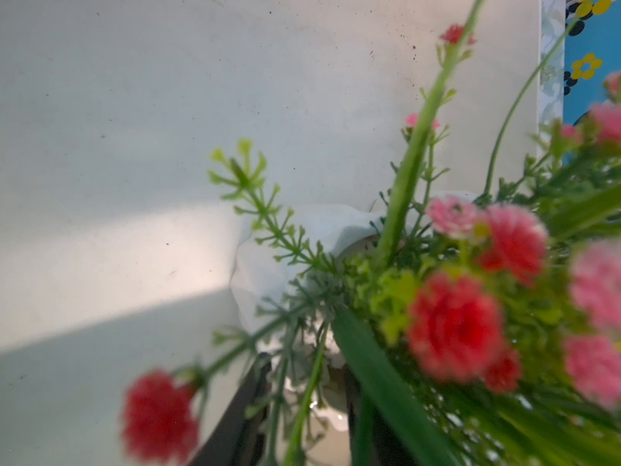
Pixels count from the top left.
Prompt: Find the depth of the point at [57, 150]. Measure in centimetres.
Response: 10.9

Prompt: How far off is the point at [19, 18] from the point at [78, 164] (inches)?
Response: 2.2

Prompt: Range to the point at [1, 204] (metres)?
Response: 0.103

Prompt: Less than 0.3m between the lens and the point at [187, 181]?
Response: Yes

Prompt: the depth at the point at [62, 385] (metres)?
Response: 0.121

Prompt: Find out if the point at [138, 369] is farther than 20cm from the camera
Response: No

